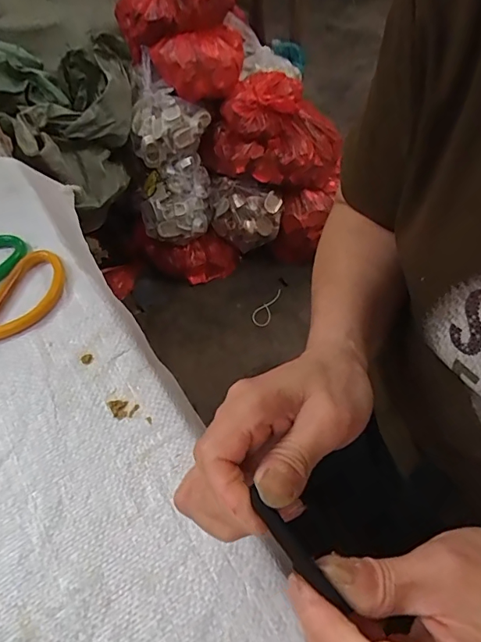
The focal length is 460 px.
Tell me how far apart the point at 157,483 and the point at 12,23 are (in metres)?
1.219

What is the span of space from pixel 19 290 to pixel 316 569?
0.322m

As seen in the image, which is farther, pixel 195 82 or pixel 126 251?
pixel 126 251

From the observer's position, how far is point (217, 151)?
47.09 inches

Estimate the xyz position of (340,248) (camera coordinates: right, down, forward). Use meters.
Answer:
(0.072, -0.052, 0.334)

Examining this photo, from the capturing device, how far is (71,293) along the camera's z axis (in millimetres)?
381

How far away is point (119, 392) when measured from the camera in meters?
0.332

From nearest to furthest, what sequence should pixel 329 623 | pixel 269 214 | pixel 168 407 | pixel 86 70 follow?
pixel 329 623 < pixel 168 407 < pixel 86 70 < pixel 269 214

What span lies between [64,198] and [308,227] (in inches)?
32.52

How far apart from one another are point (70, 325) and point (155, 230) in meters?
0.882

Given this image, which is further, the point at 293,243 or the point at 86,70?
the point at 293,243

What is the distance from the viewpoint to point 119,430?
316 millimetres

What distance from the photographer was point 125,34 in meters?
1.143

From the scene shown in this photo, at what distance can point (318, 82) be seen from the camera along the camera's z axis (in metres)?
1.886

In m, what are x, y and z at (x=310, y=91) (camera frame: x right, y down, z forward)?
(0.281, -0.920, 1.856)

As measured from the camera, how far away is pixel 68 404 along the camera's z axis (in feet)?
1.078

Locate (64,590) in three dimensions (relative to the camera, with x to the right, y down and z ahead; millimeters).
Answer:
(-100, 153, 263)

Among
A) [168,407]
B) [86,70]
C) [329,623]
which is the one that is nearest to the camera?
[329,623]

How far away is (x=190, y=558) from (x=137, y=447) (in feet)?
0.255

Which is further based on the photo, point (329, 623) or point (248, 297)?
point (248, 297)

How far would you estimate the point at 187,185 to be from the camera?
118.3 cm

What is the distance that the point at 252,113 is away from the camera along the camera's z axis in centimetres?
110.6

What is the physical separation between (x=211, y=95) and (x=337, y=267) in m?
0.989
